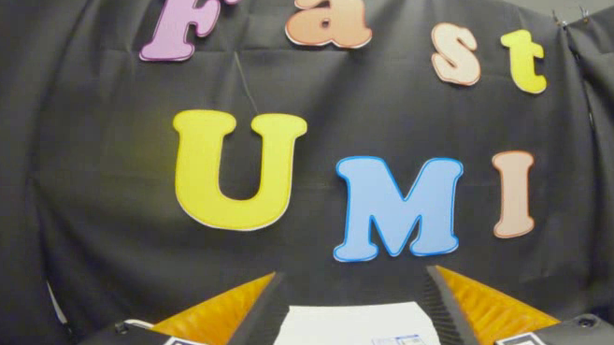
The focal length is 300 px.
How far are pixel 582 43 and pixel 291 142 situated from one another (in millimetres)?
1322

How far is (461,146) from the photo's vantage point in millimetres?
780

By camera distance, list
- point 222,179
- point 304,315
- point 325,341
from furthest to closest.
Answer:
point 222,179 > point 304,315 > point 325,341

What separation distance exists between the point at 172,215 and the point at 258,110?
0.376 metres

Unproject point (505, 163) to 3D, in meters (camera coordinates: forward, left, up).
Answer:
(0.769, -0.600, 0.018)

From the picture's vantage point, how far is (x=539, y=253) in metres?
0.741

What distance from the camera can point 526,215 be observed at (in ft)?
2.489

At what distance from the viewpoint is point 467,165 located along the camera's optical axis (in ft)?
2.541

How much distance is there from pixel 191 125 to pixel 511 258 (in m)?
1.037

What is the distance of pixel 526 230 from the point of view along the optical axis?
29.77 inches

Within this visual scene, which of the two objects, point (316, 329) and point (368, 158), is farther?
point (368, 158)

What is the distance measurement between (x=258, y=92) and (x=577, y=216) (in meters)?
1.154

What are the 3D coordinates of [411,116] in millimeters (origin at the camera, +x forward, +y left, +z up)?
(777, -288, 174)

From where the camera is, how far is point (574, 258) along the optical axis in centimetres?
70.3

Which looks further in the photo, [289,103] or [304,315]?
[289,103]

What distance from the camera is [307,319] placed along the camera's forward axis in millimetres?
572

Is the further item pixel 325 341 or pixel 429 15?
pixel 429 15

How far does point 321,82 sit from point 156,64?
48.5 cm

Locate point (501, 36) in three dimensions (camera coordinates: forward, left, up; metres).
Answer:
(0.824, -0.708, 0.561)

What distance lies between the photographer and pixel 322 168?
755mm

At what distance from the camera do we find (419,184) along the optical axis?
762mm

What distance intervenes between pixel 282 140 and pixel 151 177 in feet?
1.177

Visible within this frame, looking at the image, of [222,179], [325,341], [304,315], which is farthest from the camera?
[222,179]
